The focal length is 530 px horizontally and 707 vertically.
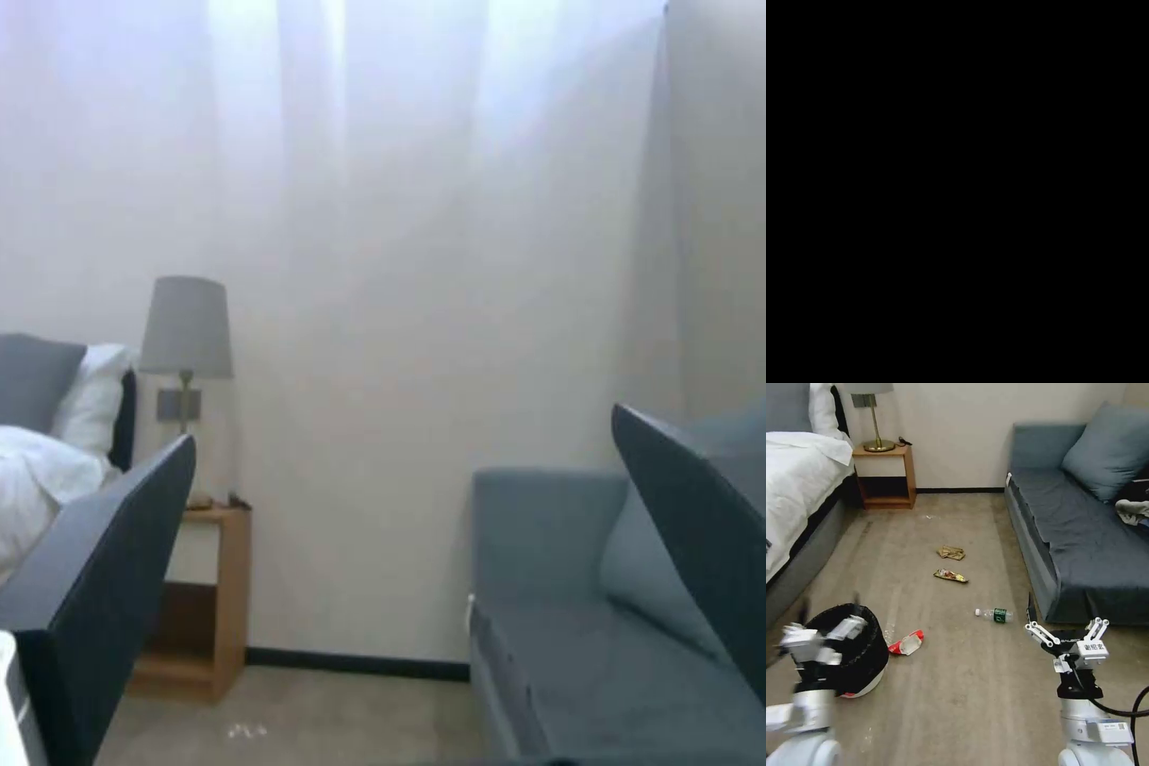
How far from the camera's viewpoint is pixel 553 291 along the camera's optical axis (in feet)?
6.574

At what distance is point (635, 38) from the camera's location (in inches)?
80.11

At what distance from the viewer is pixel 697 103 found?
183.0 centimetres

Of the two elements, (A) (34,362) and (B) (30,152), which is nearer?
(A) (34,362)

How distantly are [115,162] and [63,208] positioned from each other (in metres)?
0.260

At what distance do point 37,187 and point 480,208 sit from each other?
179.6cm

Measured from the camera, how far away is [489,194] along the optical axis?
6.649ft

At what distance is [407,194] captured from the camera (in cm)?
203.5

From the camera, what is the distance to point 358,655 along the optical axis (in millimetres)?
1938

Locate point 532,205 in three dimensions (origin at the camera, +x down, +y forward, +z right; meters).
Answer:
(-0.510, 2.021, 0.571)

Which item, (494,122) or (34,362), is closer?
(34,362)

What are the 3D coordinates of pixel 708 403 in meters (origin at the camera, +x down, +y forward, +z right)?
(0.049, 1.791, 1.096)

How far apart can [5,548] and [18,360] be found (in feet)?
2.132

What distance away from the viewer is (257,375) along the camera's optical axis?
2028 millimetres

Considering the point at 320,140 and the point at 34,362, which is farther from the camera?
the point at 320,140

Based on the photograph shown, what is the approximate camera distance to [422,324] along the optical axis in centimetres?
201.6

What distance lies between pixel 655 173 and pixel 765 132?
529 millimetres

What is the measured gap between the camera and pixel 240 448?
2.009 metres

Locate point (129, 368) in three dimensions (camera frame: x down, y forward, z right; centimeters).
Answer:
(-4.2, 198.7, -98.3)

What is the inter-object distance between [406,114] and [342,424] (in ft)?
3.089

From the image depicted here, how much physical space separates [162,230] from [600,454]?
1.812 metres
